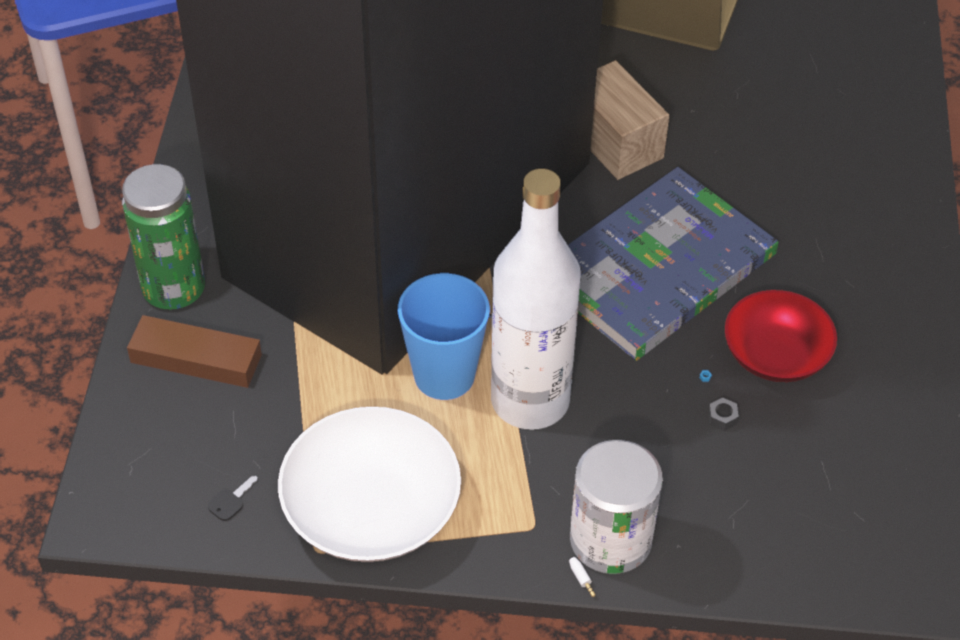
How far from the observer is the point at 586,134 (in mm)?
1837

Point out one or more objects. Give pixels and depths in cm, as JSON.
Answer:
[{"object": "key", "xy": [229, 501], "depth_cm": 161.1}, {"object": "cup", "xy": [444, 320], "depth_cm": 169.0}]

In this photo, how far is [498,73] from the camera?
1.589m

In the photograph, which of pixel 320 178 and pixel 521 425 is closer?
pixel 320 178

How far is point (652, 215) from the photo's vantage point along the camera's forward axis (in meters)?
1.814

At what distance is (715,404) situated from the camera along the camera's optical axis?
1.672m

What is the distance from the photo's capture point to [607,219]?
1810mm

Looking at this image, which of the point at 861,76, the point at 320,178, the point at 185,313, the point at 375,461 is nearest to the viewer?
the point at 320,178

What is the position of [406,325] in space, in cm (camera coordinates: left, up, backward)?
(6.7, -0.5, -161.2)

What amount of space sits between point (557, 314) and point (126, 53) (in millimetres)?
1969

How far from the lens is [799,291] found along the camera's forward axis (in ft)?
5.832

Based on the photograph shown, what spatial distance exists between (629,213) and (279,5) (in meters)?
0.536

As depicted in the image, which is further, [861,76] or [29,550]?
[29,550]

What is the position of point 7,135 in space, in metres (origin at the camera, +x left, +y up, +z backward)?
(0.848, 0.331, -3.164)

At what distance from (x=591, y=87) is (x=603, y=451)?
0.439 m

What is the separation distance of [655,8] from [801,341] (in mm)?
441

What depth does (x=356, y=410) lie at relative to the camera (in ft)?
5.348

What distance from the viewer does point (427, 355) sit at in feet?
5.320
